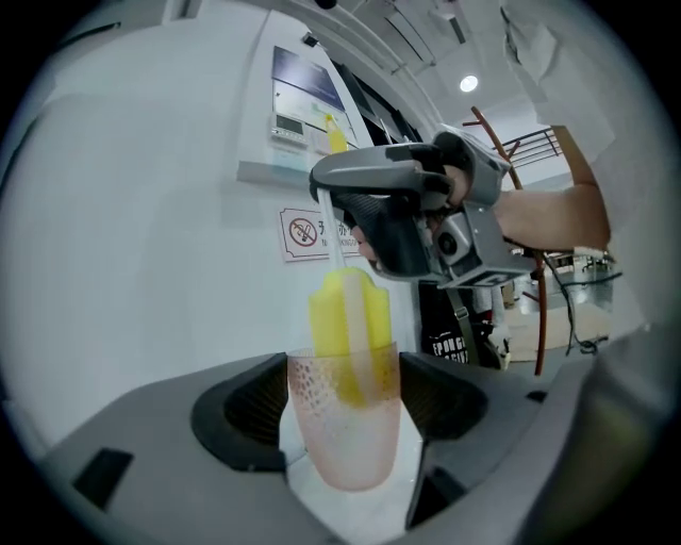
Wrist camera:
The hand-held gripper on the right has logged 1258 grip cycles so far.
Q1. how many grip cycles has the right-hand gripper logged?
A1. It has logged 1258 grip cycles.

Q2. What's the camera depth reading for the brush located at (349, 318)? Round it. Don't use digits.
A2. Eight centimetres.

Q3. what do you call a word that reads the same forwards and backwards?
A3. It's called a palindrome.

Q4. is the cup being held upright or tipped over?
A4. The cup is upright, with its opening facing up.

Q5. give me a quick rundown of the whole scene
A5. A gripper in the foreground holds a translucent pinkish cup while a second, hand-held gripper puts a yellow-headed tool with a pale handle into it. Behind them is a white wall with a sign and some mounted panels. On the right there's a person's arm, a brown pole stand and a cluttered room beyond.

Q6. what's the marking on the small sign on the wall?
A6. It has a red circle with a slash over a cigarette, i.e. a no-smoking symbol.

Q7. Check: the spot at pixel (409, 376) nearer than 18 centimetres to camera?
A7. Yes.

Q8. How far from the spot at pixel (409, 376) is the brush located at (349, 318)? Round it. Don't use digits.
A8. Four centimetres.

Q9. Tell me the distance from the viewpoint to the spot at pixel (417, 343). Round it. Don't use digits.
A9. Forty-eight centimetres.

